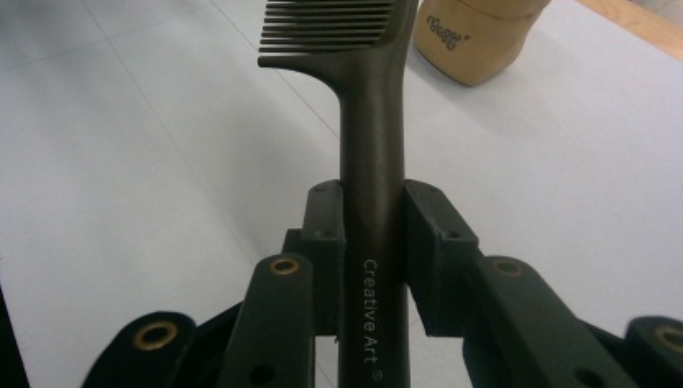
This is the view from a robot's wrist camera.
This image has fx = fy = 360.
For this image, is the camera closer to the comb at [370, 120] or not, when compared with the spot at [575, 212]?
yep
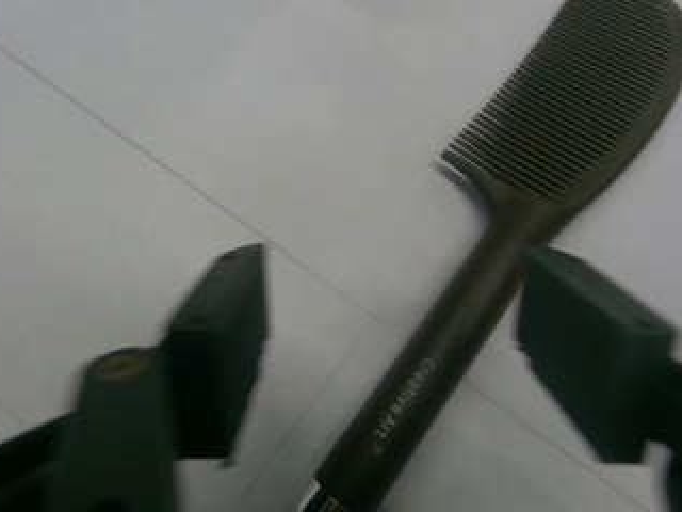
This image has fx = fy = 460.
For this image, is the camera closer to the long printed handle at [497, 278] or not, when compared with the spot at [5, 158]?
yep
